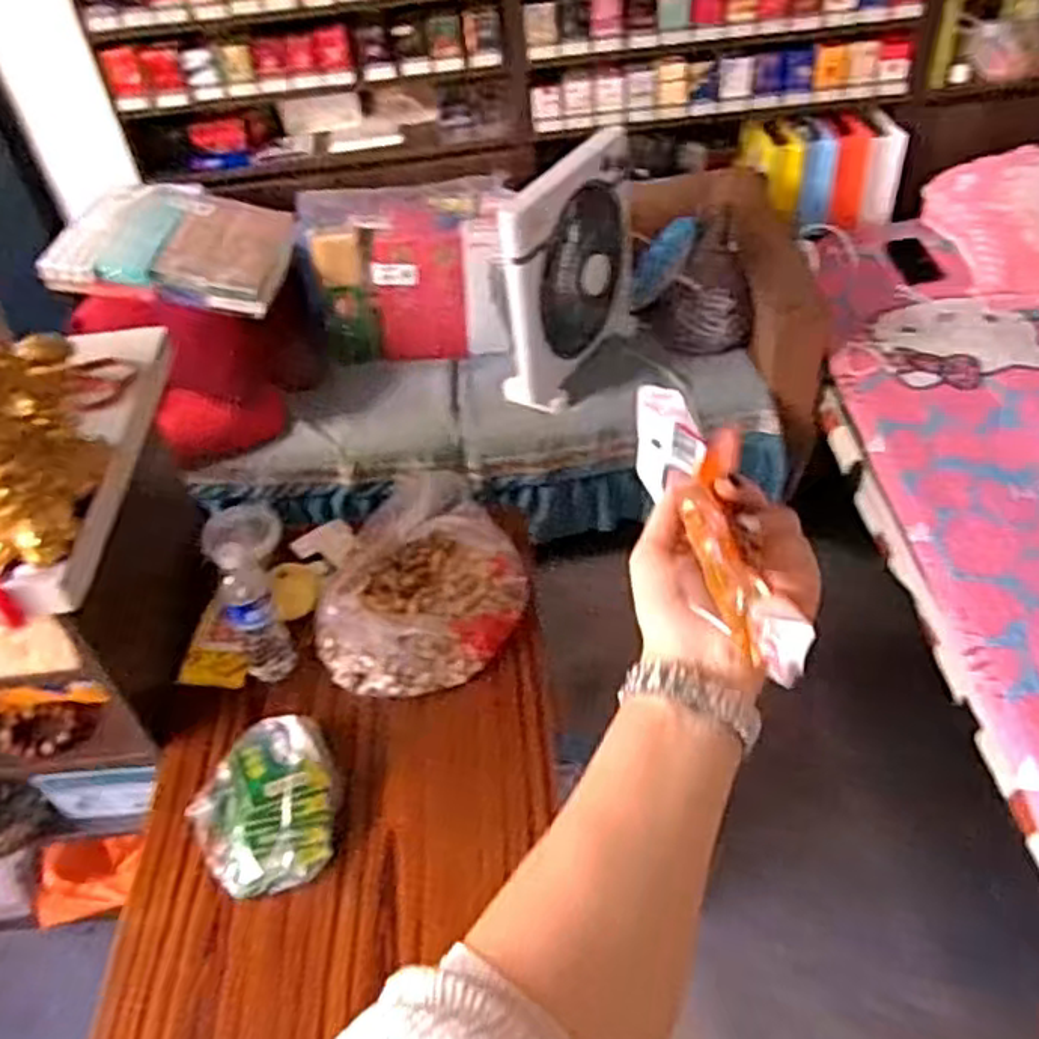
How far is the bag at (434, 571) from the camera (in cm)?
126.5
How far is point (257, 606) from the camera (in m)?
1.15
